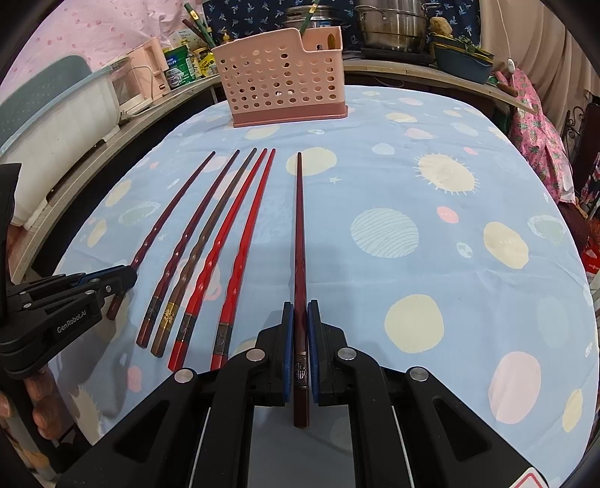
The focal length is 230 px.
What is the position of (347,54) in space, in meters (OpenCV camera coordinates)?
(0.196, -0.838, 0.710)

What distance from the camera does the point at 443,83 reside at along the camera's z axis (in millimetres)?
482

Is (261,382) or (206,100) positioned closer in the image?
(261,382)

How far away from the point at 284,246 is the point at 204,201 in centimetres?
10.4

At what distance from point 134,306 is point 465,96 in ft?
3.147

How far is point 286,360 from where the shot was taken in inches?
3.09

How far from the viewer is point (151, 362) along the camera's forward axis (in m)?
0.119

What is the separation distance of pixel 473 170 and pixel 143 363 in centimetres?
33.9

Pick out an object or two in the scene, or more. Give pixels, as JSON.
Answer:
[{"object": "dark basin", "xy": [461, 63]}]

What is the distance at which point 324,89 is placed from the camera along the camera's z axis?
0.862 ft

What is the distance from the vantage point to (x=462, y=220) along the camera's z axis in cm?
14.9

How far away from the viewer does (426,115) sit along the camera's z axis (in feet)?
0.917

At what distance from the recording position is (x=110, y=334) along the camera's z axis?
135mm

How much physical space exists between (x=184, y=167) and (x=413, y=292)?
30.2 cm

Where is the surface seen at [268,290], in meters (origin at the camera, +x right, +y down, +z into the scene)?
(-0.021, 0.024, 0.142)

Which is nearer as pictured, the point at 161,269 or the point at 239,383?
the point at 239,383

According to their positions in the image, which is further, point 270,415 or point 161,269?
point 161,269

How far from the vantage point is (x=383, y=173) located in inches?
7.65
